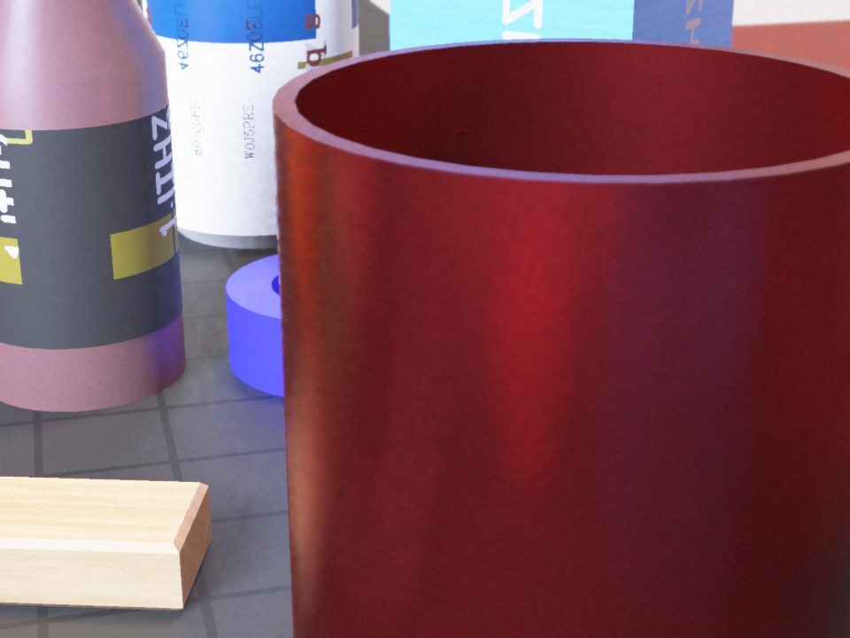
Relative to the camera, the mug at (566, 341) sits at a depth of 6.5 in.
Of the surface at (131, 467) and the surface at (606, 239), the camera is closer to the surface at (606, 239).
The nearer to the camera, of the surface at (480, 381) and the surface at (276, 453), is the surface at (480, 381).
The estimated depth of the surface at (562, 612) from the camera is 7.1 in.
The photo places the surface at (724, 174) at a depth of 6.4 in.
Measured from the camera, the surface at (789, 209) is 6.5 in away.
